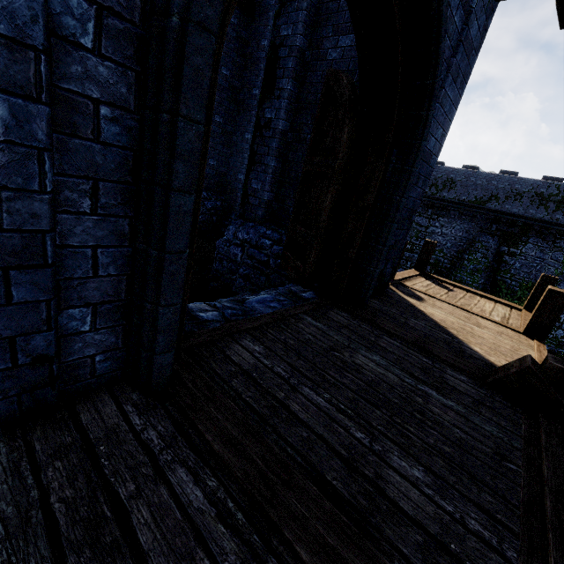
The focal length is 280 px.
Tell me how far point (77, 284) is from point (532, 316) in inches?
272

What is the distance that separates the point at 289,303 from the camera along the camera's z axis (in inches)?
162

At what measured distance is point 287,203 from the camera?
6.39 m

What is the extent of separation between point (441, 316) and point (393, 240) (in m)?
1.74

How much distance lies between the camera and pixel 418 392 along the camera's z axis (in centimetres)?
281

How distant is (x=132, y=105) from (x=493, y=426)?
371 cm

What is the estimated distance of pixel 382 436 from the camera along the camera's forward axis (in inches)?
85.0

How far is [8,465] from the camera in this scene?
55.3 inches

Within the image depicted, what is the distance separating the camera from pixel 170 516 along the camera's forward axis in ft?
4.48

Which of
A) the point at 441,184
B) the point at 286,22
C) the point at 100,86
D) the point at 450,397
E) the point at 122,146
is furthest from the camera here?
the point at 441,184

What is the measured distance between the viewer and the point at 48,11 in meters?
1.14

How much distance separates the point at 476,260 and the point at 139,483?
1045 inches

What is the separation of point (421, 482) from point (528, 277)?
86.8ft

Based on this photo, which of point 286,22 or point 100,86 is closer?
point 100,86

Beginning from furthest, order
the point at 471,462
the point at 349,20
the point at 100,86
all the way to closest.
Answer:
1. the point at 349,20
2. the point at 471,462
3. the point at 100,86

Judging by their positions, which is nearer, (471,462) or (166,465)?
(166,465)

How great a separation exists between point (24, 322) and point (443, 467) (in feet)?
9.15

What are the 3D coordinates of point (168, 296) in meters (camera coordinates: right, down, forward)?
(-0.71, 0.09, 1.77)

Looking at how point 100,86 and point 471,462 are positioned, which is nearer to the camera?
point 100,86

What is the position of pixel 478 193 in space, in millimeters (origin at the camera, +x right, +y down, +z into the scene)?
(15623, -7057, 22469)

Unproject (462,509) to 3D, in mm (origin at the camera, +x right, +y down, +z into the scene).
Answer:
(1122, 1418, 1756)

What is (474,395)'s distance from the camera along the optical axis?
300cm

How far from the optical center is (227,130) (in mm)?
11148
